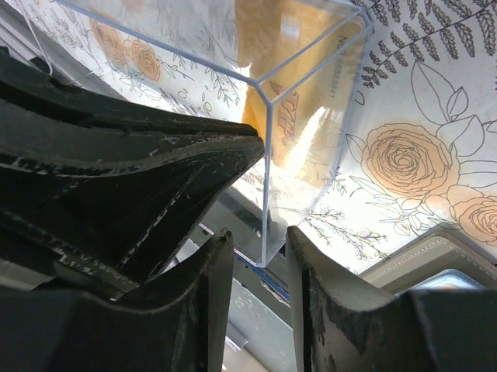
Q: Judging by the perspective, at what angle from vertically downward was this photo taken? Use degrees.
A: 60°
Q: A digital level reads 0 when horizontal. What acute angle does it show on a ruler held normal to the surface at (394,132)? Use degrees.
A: 90°
